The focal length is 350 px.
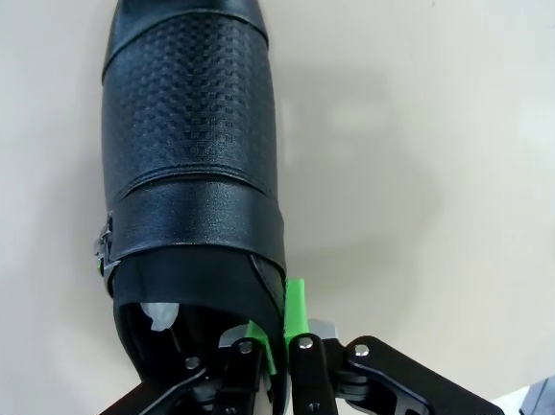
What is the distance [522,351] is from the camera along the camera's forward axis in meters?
0.246

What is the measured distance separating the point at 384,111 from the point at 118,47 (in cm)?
14.4

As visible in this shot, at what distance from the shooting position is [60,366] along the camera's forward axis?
0.723 feet

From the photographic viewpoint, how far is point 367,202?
19.9 cm

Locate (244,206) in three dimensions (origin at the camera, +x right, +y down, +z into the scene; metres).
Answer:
(-0.011, 0.000, 0.117)

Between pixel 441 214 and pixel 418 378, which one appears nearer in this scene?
pixel 418 378

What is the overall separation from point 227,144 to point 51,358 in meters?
0.236

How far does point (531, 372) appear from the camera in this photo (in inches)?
10.12

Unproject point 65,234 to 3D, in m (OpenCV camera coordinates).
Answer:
(-0.134, 0.017, 0.193)

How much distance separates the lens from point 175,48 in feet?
0.419

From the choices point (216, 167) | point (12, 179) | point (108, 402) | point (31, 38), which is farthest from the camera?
point (108, 402)

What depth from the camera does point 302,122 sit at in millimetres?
185

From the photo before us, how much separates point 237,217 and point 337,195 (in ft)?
0.316

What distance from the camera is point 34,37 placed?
15.9 cm

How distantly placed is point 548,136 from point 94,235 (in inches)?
12.48

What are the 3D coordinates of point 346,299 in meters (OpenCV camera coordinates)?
(0.044, 0.059, 0.215)

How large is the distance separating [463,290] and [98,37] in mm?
288

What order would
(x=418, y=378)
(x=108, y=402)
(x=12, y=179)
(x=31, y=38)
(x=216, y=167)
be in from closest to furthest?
(x=418, y=378) < (x=216, y=167) < (x=31, y=38) < (x=12, y=179) < (x=108, y=402)

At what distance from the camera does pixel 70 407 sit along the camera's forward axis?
0.766ft

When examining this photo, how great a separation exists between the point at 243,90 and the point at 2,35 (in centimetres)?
18.0

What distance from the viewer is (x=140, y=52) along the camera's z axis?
0.434ft

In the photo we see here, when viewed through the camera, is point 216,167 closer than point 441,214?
Yes

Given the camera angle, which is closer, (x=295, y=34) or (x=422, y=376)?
(x=422, y=376)
